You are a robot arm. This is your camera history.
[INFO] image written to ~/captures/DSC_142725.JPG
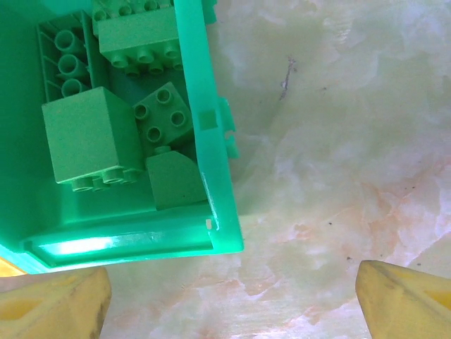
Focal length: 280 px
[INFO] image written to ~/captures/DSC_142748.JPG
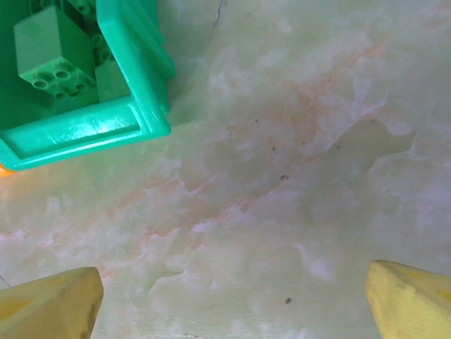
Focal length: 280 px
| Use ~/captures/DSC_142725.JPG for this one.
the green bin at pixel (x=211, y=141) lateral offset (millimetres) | left 7 |
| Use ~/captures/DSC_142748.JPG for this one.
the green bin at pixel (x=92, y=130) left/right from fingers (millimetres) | left 85 |
